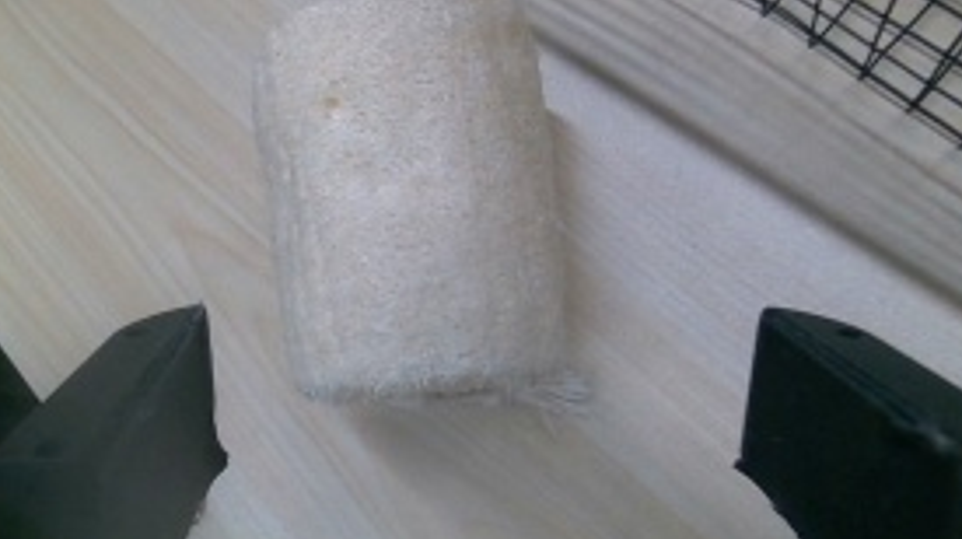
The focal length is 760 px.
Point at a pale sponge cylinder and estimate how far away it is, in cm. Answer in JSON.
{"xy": [400, 110], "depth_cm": 14.3}
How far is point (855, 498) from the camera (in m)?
0.078
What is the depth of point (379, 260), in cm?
14.1
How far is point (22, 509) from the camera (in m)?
0.064
